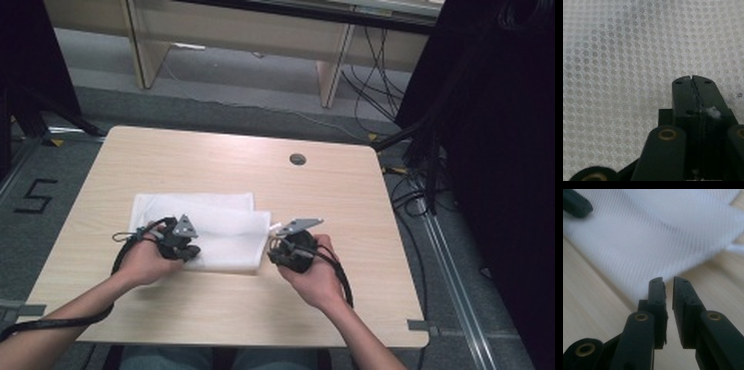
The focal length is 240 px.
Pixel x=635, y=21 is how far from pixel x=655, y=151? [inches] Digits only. 4.1
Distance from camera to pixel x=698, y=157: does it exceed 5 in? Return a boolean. False
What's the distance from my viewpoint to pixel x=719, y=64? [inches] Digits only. 4.9
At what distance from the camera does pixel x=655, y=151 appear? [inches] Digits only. 2.6
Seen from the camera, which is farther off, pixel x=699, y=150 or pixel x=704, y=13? pixel x=704, y=13
